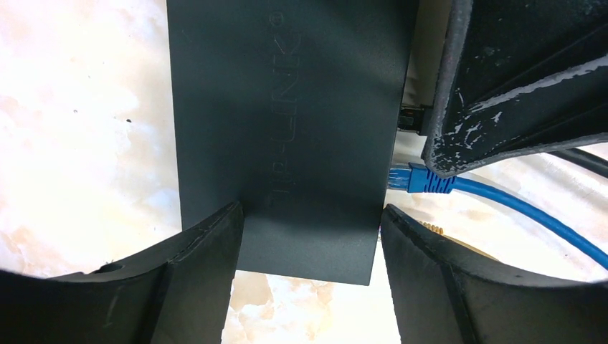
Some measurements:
How far must the end effector move forward until its tips are level with the black switch seen at x=287, y=107?
0.025 m
How big is the sideways gap from the hand to the black switch seen at x=287, y=107, and which way?
0.009 m left
